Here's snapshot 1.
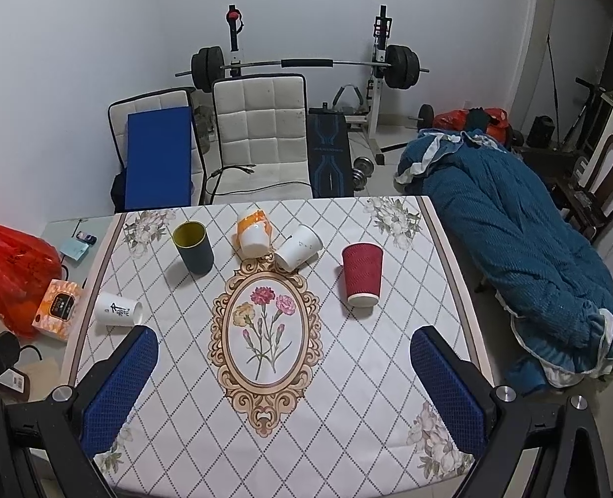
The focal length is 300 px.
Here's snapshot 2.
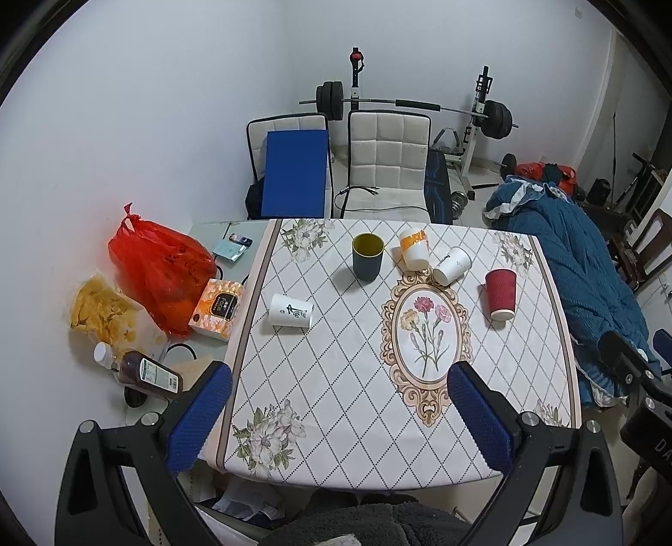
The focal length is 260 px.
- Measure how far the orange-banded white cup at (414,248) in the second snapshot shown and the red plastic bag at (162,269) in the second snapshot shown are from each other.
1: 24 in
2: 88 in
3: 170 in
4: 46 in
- 1: 24 in
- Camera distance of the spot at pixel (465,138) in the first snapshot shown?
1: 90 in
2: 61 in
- 2: 61 in
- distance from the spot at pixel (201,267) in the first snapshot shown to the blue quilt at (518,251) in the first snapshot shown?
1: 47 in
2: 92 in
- 1: 47 in
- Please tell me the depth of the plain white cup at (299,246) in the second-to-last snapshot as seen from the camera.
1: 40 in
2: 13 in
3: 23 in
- 3: 23 in
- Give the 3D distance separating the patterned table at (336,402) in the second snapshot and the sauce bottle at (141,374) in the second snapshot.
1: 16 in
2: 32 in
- 1: 16 in
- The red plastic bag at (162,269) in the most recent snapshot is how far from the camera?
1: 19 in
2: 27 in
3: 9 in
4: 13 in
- 1: 19 in
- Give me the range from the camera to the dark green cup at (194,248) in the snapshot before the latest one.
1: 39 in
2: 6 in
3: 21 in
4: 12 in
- 3: 21 in
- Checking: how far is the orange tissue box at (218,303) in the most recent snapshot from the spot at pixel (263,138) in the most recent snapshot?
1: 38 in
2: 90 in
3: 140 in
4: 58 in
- 1: 38 in
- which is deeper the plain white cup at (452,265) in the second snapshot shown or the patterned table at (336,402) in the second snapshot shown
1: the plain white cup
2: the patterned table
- 1: the plain white cup
